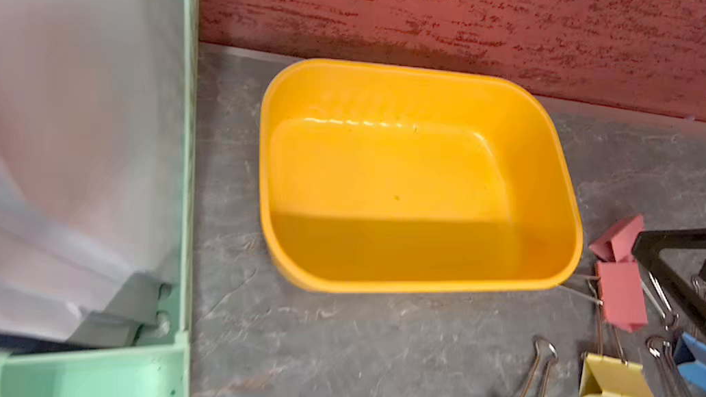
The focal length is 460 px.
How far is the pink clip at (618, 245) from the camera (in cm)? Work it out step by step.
True size ≈ 4.7 cm
Edges: (601, 260), (643, 225)
Size in the image = sqrt((643 - 601)^2 + (260 - 225)^2) = 55 px
Depth = focal length * true size / size in the image = 460 * 4.7 / 55 = 39.3 cm
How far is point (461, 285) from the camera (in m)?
0.306
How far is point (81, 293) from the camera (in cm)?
22.4
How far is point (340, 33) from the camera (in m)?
0.420
